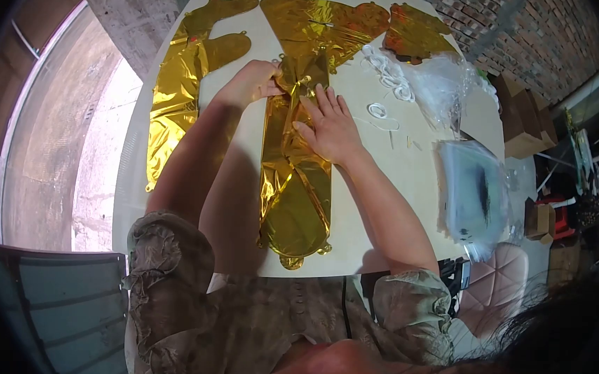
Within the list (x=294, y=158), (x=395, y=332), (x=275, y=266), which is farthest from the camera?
(x=294, y=158)

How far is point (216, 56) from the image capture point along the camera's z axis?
41.4cm

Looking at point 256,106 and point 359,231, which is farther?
point 256,106

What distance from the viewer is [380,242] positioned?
0.331 m

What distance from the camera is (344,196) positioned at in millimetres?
373

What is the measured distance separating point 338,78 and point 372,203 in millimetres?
277

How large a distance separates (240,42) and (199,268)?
1.623ft

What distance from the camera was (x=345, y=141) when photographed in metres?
0.348

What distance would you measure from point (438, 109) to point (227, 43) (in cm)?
54.4

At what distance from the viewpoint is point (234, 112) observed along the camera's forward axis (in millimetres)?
302

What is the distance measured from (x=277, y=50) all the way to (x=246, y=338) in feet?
1.815

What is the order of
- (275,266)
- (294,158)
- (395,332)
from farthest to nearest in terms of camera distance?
(294,158) > (275,266) > (395,332)

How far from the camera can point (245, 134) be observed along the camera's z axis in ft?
1.252

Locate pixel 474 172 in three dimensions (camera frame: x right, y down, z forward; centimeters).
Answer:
(40.8, -2.5, 37.8)

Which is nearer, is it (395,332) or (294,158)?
(395,332)

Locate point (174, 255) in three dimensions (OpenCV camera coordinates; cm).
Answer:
(-13.4, 7.6, 19.5)

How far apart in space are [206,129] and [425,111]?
459mm

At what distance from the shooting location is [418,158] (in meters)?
0.400

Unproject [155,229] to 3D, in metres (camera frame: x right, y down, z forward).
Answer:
(-0.170, 0.053, 0.209)

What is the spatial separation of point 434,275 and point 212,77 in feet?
1.861

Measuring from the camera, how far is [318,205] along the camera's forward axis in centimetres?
35.7

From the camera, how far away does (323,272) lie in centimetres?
34.3

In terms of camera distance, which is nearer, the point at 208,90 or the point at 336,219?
the point at 336,219
